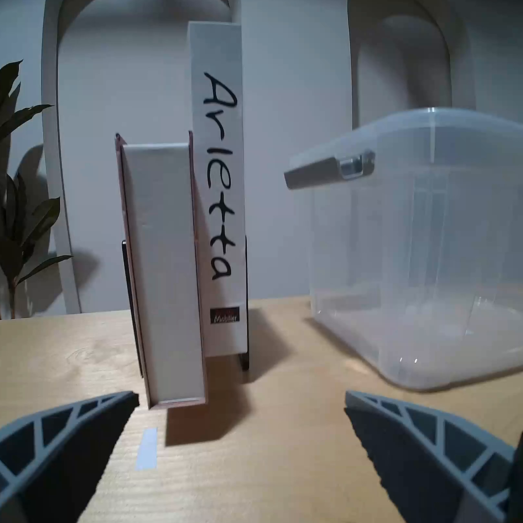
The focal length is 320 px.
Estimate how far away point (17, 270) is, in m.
1.079
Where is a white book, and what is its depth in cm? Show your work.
Location: (218, 189)
Endpoints: (214, 22), (226, 354)
Size in pixels = √((226 - 214)² + (354 - 22)²) = 332 px
Real size ≈ 27.0 cm
Distance = focal length · real size / size in pixels = 320 · 27.0 / 332 = 26.0 cm
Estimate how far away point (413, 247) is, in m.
0.236
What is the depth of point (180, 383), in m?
0.212
